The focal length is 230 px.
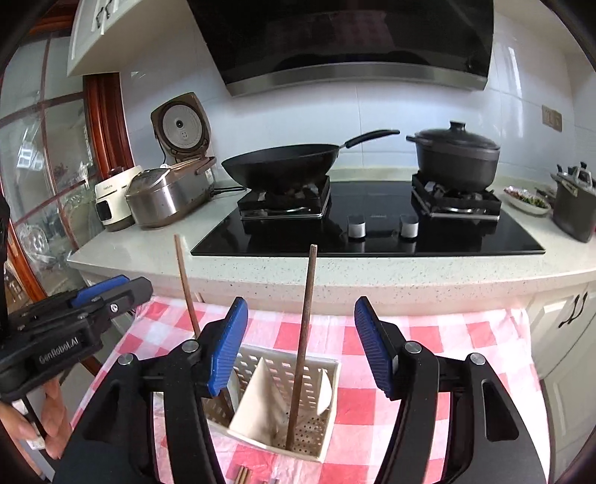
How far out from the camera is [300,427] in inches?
8.54

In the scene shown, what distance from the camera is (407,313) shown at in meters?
0.35

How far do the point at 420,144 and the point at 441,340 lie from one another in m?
0.41

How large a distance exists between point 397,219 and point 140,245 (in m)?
0.70

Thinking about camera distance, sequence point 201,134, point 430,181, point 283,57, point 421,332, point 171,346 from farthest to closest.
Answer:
point 201,134 > point 283,57 > point 430,181 > point 171,346 > point 421,332

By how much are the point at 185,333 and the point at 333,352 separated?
286mm

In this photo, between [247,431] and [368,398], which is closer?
[247,431]

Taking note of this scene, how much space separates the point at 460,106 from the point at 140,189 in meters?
1.14

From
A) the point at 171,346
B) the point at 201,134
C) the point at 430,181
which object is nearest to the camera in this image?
the point at 171,346

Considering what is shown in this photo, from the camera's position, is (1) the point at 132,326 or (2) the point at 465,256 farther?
(1) the point at 132,326

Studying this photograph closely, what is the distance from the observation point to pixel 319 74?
1.922ft

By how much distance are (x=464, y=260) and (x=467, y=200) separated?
0.19 m

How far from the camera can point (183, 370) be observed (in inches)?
2.47

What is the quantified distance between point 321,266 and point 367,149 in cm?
58.7

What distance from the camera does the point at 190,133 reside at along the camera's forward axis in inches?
30.24

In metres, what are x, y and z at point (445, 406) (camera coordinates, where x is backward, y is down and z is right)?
(-0.203, 0.222, 0.199)

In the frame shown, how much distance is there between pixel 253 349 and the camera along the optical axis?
0.627ft

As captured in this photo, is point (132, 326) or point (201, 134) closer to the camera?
point (132, 326)

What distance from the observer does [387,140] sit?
2.416 feet

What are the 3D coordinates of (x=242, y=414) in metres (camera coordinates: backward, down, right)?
(-0.147, 0.142, -0.046)

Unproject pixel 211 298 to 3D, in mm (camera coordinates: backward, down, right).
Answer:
(-449, 118, -180)

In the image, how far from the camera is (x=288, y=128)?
2.577 ft

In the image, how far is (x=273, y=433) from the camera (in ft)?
0.65
